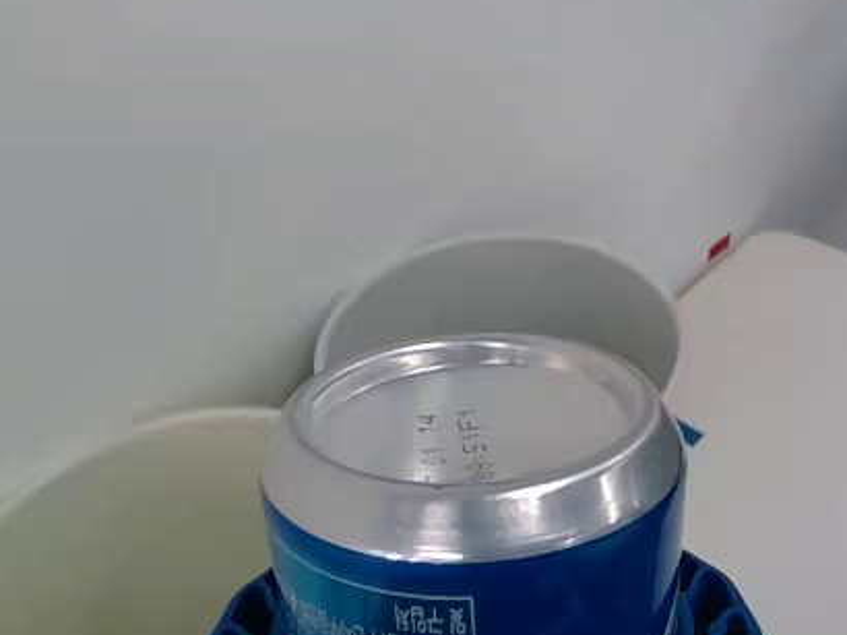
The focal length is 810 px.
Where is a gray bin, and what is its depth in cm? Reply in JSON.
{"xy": [496, 288], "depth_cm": 56.1}
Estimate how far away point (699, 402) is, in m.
0.713
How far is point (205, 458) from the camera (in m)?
0.427
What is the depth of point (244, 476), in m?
0.436
